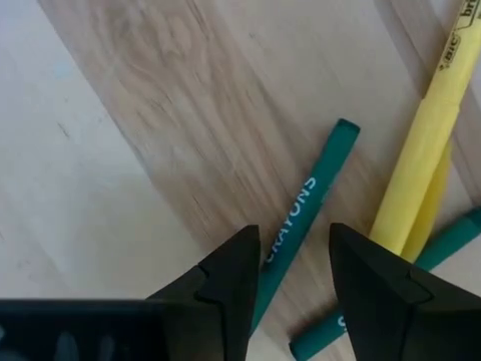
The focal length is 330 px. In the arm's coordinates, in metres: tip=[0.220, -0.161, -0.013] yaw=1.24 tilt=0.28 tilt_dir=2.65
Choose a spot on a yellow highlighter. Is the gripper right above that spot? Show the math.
Yellow highlighter: pixel (434, 131)
Spot straight below the gripper: (295, 240)
Offset right in the image ≈ 0.040 m
Offset up in the image ≈ 0.035 m
Image right, in the arm's axes = (cos(yaw), sin(yaw)) = (cos(1.24), sin(1.24)) = (0.325, 0.946)
Image up, in the arm's axes = (-sin(yaw), cos(yaw)) = (-0.946, 0.325)
Move = offset right × image right + offset up × image up = 0.040 × (0.325, 0.946) + 0.035 × (-0.946, 0.325) = (-0.020, 0.049) m
Target = tip + move = (0.220, -0.161) + (-0.020, 0.049) = (0.200, -0.112) m
Length of the move = √((-0.020)² + 0.049²) = 0.053 m
Lined up (within 0.02 m)? 0.053 ≥ 0.02, so no
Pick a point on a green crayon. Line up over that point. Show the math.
Green crayon: pixel (306, 215)
Spot straight below the gripper: (295, 240)
Offset right in the image ≈ 0.002 m
Offset up in the image ≈ 0.009 m
Image right, in the arm's axes = (cos(yaw), sin(yaw)) = (cos(1.24), sin(1.24)) = (0.325, 0.946)
Image up, in the arm's axes = (-sin(yaw), cos(yaw)) = (-0.946, 0.325)
Move = offset right × image right + offset up × image up = 0.002 × (0.325, 0.946) + 0.009 × (-0.946, 0.325) = (-0.008, 0.005) m
Target = tip + move = (0.220, -0.161) + (-0.008, 0.005) = (0.212, -0.156) m
Length of the move = √((-0.008)² + 0.005²) = 0.009 m
Lined up to begin with (within 0.02 m)? 0.009 < 0.02, so yes
